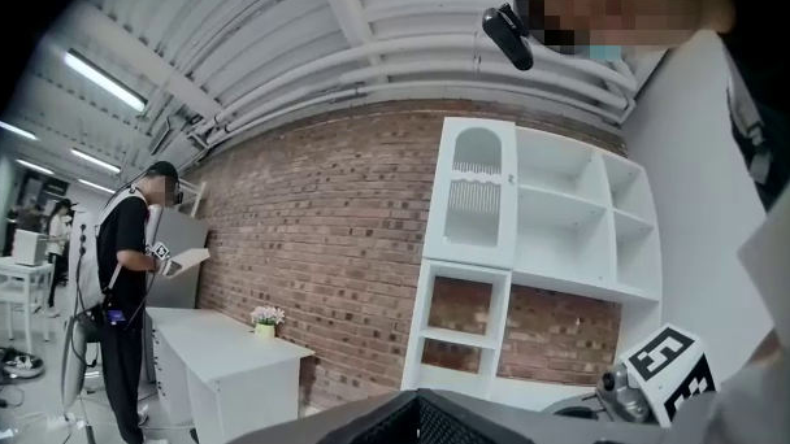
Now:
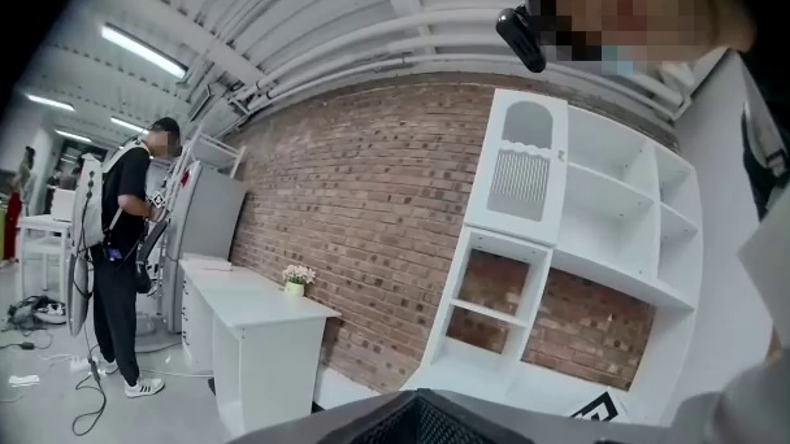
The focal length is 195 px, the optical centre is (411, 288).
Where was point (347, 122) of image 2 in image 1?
[304, 156]
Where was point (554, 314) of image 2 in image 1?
[523, 327]
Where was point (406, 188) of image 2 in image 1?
[366, 221]
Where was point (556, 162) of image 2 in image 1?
[507, 186]
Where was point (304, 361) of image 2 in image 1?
[284, 402]
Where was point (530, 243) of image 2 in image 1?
[488, 268]
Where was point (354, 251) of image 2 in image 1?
[320, 287]
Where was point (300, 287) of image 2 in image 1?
[271, 328]
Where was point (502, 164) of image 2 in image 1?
[455, 193]
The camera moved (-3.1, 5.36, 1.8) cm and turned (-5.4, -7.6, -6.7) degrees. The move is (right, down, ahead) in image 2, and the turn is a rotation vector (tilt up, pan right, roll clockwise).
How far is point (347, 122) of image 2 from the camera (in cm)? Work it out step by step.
Same point in image 1: (304, 156)
Lens distortion: too large to triangulate
Estimated depth ~ 115.4 cm
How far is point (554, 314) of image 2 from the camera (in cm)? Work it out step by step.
Same point in image 1: (523, 327)
Lens distortion: too large to triangulate
Estimated depth ~ 76.6 cm
